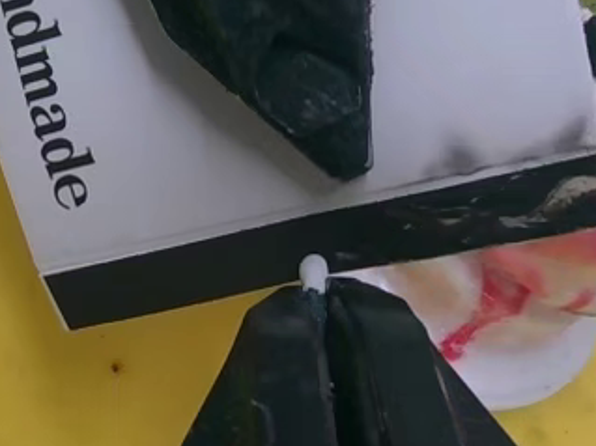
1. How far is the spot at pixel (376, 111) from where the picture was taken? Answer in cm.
10.2 cm.
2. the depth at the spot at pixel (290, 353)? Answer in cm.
7.9 cm.
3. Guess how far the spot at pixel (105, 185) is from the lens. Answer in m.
0.105 m.
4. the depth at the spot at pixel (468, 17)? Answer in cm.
10.0 cm.
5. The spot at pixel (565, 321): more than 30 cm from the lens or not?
No.
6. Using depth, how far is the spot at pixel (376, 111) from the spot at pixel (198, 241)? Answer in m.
0.031 m.
